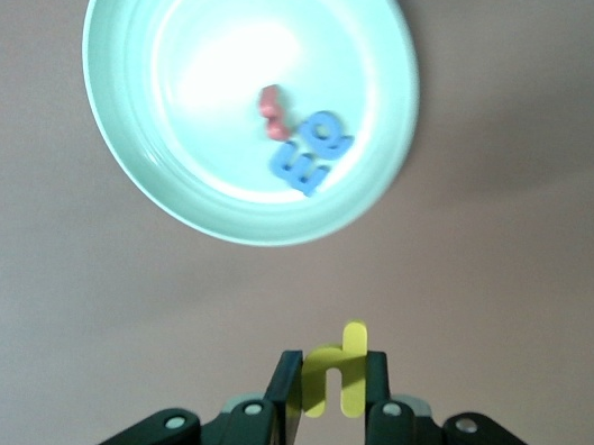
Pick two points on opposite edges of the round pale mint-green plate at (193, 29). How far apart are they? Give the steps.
Actual size ≈ 19.9 cm
Edge pixels: (89, 98), (417, 98)
Size in pixels = 417 - 89 = 328 px
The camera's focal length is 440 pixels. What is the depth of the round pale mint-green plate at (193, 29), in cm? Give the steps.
Depth = focal length * actual size / size in pixels = 440 * 19.9 / 328 = 26.7 cm
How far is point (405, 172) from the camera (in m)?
0.303
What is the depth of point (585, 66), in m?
0.267
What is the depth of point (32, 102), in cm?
29.5
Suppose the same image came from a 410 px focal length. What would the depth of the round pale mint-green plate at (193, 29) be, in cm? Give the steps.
Depth = focal length * actual size / size in pixels = 410 * 19.9 / 328 = 24.9 cm
